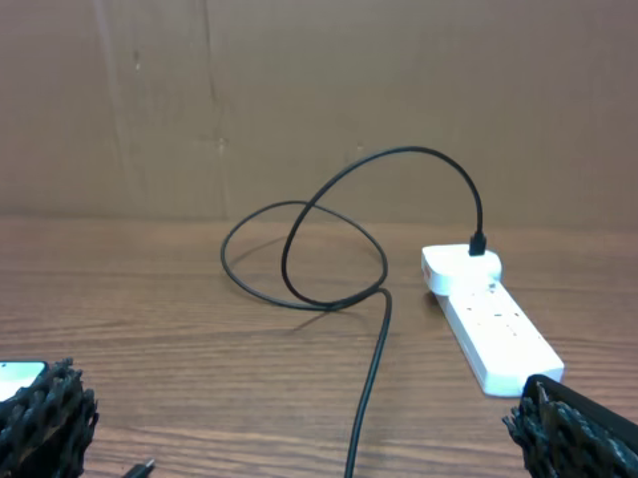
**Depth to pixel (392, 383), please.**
approx. 34.7 centimetres

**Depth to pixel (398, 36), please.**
approx. 52.7 centimetres

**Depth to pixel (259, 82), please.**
approx. 56.1 centimetres

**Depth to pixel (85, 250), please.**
approx. 55.7 centimetres

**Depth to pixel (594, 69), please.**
approx. 52.9 centimetres

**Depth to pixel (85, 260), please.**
approx. 53.1 centimetres

